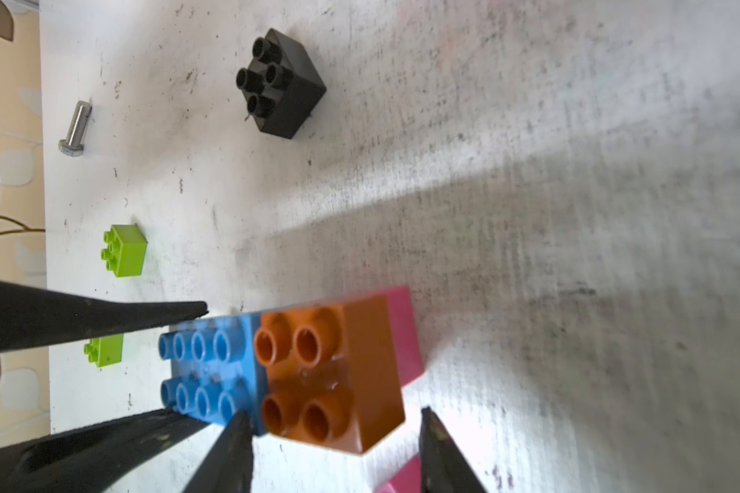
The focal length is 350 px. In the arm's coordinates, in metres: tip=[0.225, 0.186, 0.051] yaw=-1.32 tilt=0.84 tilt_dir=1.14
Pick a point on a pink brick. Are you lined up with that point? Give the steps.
Pink brick: pixel (405, 330)
Spot straight below the gripper: (339, 434)
Gap right in the image ≈ -0.002 m
Gap up in the image ≈ 0.020 m
Image right, in the arm's axes = (cos(yaw), sin(yaw)) = (cos(-1.32), sin(-1.32)) = (0.248, -0.969)
Image up, in the arm's axes = (-sin(yaw), cos(yaw)) = (0.969, 0.248)
Move = gap right * image right + gap up * image up = -0.002 * (0.248, -0.969) + 0.020 * (0.969, 0.248) = (0.019, 0.007) m
Goal = tip + move = (0.225, 0.186) + (0.019, 0.007) = (0.244, 0.193) m
Distance to move = sqrt(0.019^2 + 0.007^2) = 0.02025 m
Lined up (within 0.02 m)? 0.02025 >= 0.02, so no
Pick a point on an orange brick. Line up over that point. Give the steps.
Orange brick: pixel (329, 374)
Spot straight below the gripper: (339, 434)
Gap right in the image ≈ 0.000 m
Gap up in the image ≈ 0.016 m
Image right, in the arm's axes = (cos(yaw), sin(yaw)) = (cos(-1.32), sin(-1.32)) = (0.248, -0.969)
Image up, in the arm's axes = (-sin(yaw), cos(yaw)) = (0.969, 0.248)
Move = gap right * image right + gap up * image up = 0.000 * (0.248, -0.969) + 0.016 * (0.969, 0.248) = (0.016, 0.004) m
Goal = tip + move = (0.225, 0.186) + (0.016, 0.004) = (0.241, 0.190) m
Distance to move = sqrt(0.016^2 + 0.004^2) = 0.016 m
Lined up before the move (within 0.02 m)? 0.016 < 0.02, so yes
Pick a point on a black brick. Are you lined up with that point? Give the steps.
Black brick: pixel (280, 82)
Spot straight below the gripper: (339, 434)
Gap right in the image ≈ -0.057 m
Gap up in the image ≈ 0.115 m
Image right, in the arm's axes = (cos(yaw), sin(yaw)) = (cos(-1.32), sin(-1.32)) = (0.248, -0.969)
Image up, in the arm's axes = (-sin(yaw), cos(yaw)) = (0.969, 0.248)
Move = gap right * image right + gap up * image up = -0.057 * (0.248, -0.969) + 0.115 * (0.969, 0.248) = (0.097, 0.084) m
Goal = tip + move = (0.225, 0.186) + (0.097, 0.084) = (0.322, 0.270) m
Distance to move = sqrt(0.097^2 + 0.084^2) = 0.128 m
Lined up (within 0.02 m)? 0.128 >= 0.02, so no
